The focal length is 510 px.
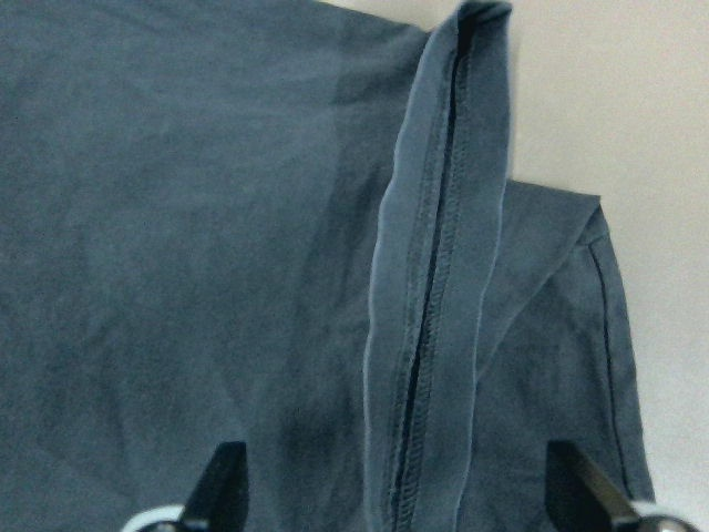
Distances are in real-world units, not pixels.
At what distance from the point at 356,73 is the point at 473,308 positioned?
4.06 inches

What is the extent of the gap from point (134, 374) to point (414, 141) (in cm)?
13.3

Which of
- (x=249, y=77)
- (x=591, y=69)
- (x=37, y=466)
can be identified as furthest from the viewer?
(x=591, y=69)

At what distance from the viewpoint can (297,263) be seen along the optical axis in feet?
0.616

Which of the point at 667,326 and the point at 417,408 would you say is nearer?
the point at 417,408

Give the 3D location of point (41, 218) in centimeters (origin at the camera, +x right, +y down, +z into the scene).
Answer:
(-11.1, -1.6, 18.0)

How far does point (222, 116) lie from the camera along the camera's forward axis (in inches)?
7.57

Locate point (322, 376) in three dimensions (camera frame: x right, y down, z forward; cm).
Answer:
(-1.2, 4.0, 18.2)

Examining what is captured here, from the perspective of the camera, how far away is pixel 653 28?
24.0 centimetres

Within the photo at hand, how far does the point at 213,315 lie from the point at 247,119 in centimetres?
7.5

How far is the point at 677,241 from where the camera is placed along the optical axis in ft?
0.710

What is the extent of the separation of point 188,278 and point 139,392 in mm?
42

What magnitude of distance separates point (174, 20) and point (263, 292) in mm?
109

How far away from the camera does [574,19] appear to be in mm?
235

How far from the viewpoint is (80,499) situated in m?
0.165

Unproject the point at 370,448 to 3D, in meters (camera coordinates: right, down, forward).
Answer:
(0.005, 0.064, 0.179)

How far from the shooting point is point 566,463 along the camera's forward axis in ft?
0.410

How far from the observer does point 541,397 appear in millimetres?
187

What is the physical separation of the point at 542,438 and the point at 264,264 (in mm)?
117

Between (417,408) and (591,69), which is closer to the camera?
(417,408)

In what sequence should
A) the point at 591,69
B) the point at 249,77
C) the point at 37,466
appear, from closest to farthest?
the point at 37,466
the point at 249,77
the point at 591,69

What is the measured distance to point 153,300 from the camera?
179 mm

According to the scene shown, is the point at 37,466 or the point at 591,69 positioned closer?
the point at 37,466
